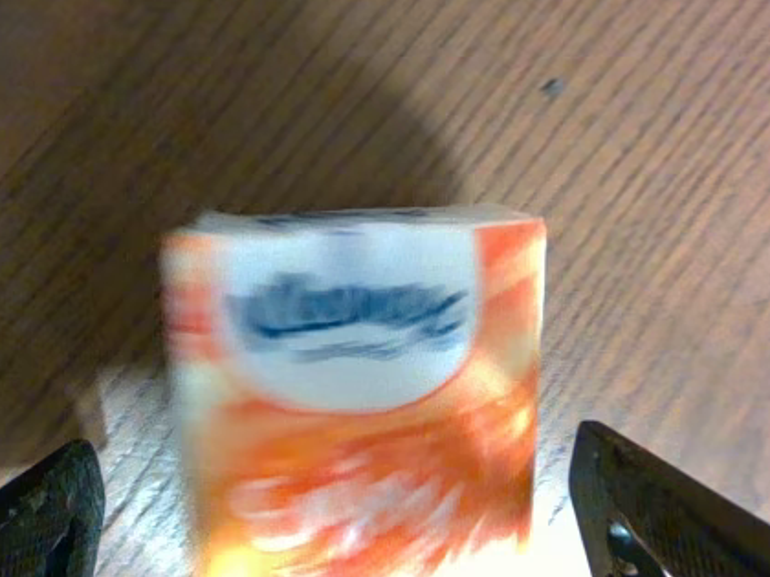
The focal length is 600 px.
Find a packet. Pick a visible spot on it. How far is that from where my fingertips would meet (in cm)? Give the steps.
Where the fingertips would meet: pixel (321, 485), depth ≈ 9.5 cm
Packet: pixel (354, 314), depth ≈ 8.0 cm
Ahead = object depth - fingertip depth = 8.0 - 9.5 = -1.5 cm
Right of the fingertips ≈ 0.4 cm
Down from the fingertips ≈ -2.8 cm
Distance = √(ahead² + right² + down²) = √((-1.5)² + 0.4² + (-2.8)²) = 3.2 cm
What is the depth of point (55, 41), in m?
0.091
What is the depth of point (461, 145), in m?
0.111
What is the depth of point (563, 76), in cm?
11.4
